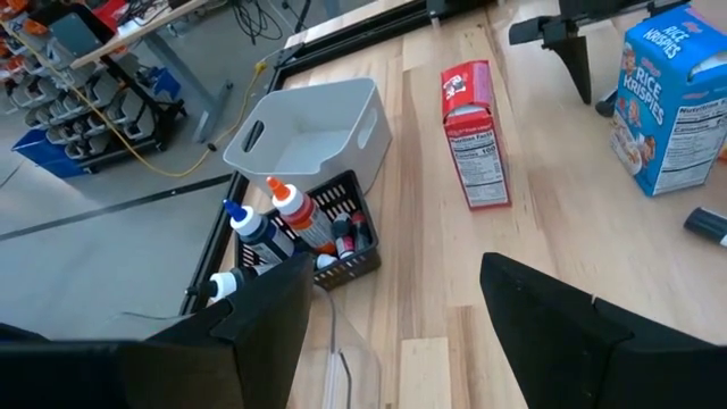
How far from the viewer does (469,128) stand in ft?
0.945

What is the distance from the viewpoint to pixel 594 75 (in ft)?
1.369

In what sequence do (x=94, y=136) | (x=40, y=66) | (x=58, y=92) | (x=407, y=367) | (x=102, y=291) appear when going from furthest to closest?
(x=94, y=136) > (x=58, y=92) > (x=40, y=66) > (x=102, y=291) > (x=407, y=367)

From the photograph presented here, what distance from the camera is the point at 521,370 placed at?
0.086 metres

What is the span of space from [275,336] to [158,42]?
299.0 centimetres

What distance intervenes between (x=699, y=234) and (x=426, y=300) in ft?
0.711

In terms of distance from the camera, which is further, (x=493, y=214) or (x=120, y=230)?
(x=120, y=230)

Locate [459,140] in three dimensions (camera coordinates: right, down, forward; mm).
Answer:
(75, -55, 297)

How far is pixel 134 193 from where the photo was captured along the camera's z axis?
2.587 metres

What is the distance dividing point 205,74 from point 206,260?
347.6cm

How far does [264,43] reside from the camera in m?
3.327

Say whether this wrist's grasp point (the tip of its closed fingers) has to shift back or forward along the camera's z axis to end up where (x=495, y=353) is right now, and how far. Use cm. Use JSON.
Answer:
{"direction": "forward", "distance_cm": 17.9}

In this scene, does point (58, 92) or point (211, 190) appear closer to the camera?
point (211, 190)

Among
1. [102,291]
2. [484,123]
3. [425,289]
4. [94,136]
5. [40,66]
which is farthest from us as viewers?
[94,136]

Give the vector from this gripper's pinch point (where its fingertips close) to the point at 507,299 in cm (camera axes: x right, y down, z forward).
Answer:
(2.5, 0.4, -1.9)

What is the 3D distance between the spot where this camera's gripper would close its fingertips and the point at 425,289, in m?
0.247

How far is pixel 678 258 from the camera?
277mm

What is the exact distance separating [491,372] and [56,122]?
3383 millimetres

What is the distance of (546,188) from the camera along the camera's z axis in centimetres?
35.7

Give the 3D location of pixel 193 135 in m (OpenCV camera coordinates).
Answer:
(-1.299, -0.541, 2.750)

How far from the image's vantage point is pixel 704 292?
0.846ft

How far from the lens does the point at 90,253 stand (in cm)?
233.3

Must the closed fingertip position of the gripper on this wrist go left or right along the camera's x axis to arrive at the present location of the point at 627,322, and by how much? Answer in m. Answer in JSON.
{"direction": "right", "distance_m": 0.036}

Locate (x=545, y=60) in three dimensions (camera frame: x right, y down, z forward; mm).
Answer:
(228, -187, 463)

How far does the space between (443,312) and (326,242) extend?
144mm

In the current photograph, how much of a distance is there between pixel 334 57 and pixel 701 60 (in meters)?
0.576
